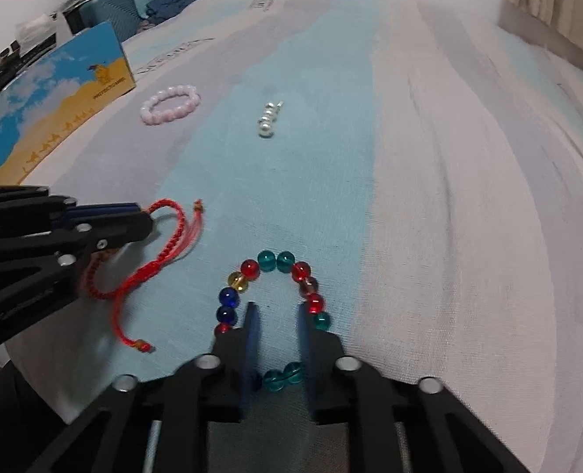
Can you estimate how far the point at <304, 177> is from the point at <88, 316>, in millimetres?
About 161 millimetres, straight-line.
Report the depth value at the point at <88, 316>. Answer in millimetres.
Looks like 122 millimetres.
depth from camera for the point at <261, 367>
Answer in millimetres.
I'd estimate 111 millimetres.
